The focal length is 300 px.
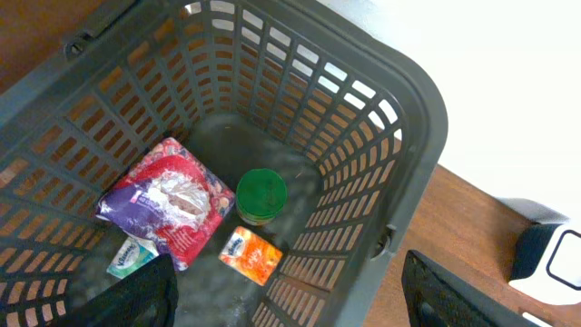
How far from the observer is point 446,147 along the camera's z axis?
21.18 inches

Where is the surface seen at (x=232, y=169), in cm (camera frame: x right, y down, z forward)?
(-9.4, 0.8, 46.9)

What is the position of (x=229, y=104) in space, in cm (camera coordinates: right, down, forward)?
(-9.9, -9.4, 46.5)

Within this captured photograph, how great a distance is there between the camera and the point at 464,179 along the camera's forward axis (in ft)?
1.913

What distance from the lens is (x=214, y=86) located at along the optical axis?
16.42 inches

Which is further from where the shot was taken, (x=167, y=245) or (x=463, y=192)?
(x=463, y=192)

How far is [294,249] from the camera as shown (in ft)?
1.380

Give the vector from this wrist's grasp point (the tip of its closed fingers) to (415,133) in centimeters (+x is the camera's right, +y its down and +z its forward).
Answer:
(11.1, -6.2, 16.7)

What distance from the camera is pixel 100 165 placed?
0.318 meters

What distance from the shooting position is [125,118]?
31.1 centimetres

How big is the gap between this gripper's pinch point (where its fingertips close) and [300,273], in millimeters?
250

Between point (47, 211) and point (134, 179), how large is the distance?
3.40 inches

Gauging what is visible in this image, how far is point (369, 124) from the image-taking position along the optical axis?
327mm

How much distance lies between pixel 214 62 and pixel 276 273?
298 millimetres

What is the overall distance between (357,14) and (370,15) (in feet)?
0.064

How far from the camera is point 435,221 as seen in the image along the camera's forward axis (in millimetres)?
543

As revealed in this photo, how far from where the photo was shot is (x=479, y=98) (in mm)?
418

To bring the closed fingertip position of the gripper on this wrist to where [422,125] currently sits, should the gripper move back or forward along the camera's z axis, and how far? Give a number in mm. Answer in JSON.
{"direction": "forward", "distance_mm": 161}

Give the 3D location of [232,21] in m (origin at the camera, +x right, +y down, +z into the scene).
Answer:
(-0.064, -0.153, 0.314)

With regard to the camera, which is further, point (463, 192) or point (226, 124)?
point (463, 192)

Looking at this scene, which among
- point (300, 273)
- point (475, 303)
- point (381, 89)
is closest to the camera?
point (475, 303)

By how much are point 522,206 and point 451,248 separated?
17.1 centimetres

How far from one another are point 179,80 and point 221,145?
0.142 meters

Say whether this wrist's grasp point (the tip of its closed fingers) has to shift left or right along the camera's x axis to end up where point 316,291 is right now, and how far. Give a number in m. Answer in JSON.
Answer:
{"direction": "right", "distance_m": 0.023}

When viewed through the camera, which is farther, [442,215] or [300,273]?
[442,215]

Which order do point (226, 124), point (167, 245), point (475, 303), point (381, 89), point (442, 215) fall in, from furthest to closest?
1. point (442, 215)
2. point (226, 124)
3. point (167, 245)
4. point (381, 89)
5. point (475, 303)

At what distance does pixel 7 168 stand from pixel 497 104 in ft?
1.824
